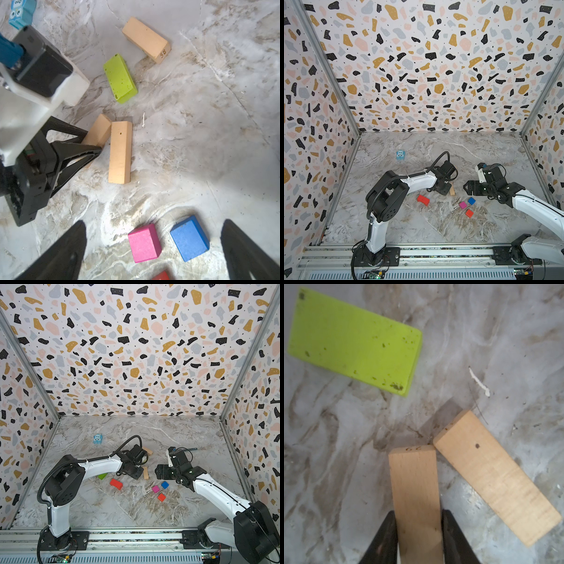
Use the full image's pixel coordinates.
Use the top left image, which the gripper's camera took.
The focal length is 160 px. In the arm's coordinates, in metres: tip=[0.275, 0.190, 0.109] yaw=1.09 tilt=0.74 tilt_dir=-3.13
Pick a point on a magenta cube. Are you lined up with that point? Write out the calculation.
Magenta cube: at (144, 242)
Where the gripper would land if it went straight down: (184, 199)
Error right in the image ≈ -0.043 m
Error up in the image ≈ -0.043 m
Image right, in the arm's axes = (cos(yaw), sin(yaw)) = (cos(1.09), sin(1.09)) = (0.462, 0.887)
Image up, in the arm's axes = (-sin(yaw), cos(yaw)) = (-0.887, 0.462)
Move = error right · image right + error up · image up = -0.043 · (0.462, 0.887) + (-0.043) · (-0.887, 0.462) = (0.018, -0.058) m
Target = tip + move = (0.275, 0.190) + (0.018, -0.058) = (0.293, 0.132) m
Length of the move = √(0.018² + (-0.058)²) = 0.061 m
Lined up (within 0.02 m)? 0.061 ≥ 0.02, so no
